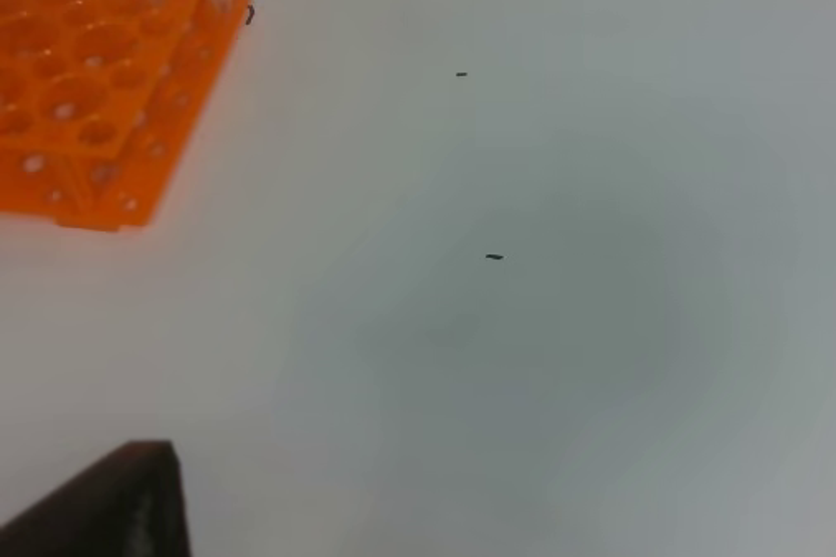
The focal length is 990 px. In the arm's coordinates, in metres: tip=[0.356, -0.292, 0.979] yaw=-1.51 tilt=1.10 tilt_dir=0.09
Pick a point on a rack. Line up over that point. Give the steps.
Rack: pixel (93, 68)
Spot straight below the gripper: below the image
Error right in the image ~ -0.210 m
Error up in the image ~ 0.308 m
Image right, in the arm's axes = (cos(yaw), sin(yaw)) = (cos(-1.51), sin(-1.51)) = (0.061, -0.998)
Image up, in the arm's axes = (-sin(yaw), cos(yaw)) = (0.998, 0.061)
Move = error right * image right + error up * image up = -0.210 * (0.061, -0.998) + 0.308 * (0.998, 0.061) = (0.295, 0.228) m
Target = tip + move = (0.356, -0.292) + (0.295, 0.228) = (0.651, -0.064) m
Distance to move = sqrt(0.295**2 + 0.228**2) = 0.373 m
Lined up before moving (within 0.02 m)? 0.373 >= 0.02, so no
